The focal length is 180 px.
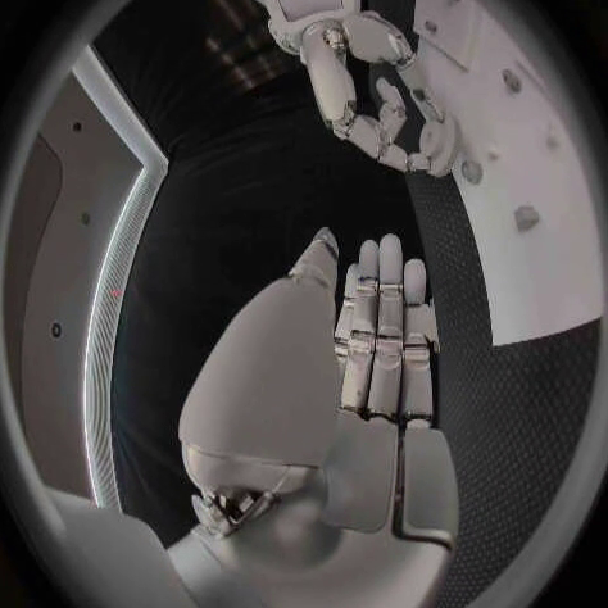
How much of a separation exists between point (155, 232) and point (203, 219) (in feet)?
1.669

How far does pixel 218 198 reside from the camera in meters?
0.877

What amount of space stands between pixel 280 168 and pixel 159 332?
0.913m

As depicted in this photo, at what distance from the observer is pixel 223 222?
80.7 centimetres

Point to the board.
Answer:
[548, 214]

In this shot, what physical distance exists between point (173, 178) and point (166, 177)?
19.8cm

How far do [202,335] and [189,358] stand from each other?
4.06 inches

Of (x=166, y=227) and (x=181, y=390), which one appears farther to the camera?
(x=166, y=227)

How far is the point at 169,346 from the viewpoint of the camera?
664 mm

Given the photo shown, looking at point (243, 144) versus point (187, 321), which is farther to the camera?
point (243, 144)

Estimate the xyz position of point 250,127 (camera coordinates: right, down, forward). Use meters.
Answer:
(-0.405, -1.069, 1.029)

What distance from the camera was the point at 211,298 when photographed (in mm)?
694

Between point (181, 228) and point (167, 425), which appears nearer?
point (167, 425)

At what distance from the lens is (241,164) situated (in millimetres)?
918

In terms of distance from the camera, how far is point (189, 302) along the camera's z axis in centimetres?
71.4

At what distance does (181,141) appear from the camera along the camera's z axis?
107.7 centimetres

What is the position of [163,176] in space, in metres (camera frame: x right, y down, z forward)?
(-1.299, -0.944, 1.133)

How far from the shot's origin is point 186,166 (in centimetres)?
110.8
